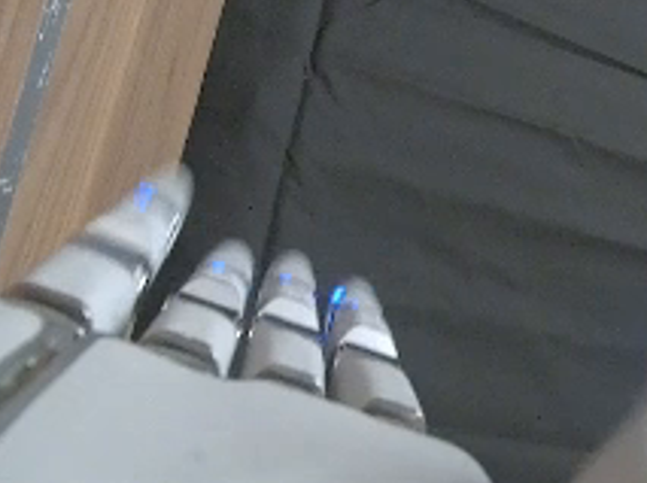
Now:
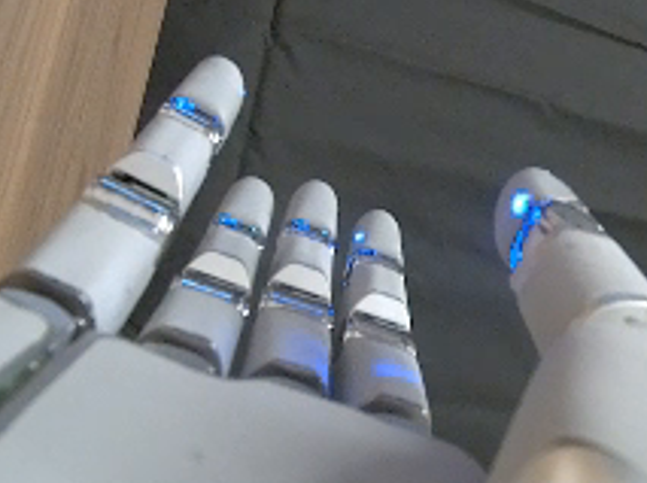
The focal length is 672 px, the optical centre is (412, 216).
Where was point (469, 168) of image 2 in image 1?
[498, 200]
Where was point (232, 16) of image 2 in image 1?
[274, 48]
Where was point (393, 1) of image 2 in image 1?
[429, 35]
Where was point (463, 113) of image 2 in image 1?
[494, 146]
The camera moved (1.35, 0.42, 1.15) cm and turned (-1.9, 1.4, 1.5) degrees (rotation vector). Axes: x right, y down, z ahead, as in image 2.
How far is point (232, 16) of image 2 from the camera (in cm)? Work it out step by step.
Same point in image 1: (274, 48)
Lens distortion: small, but non-square pixels can throw off triangulation
Depth by eye ≈ 57.8 cm
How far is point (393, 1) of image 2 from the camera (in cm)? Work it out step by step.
Same point in image 1: (429, 35)
Lens distortion: small, but non-square pixels can throw off triangulation
Depth by eye ≈ 62.8 cm
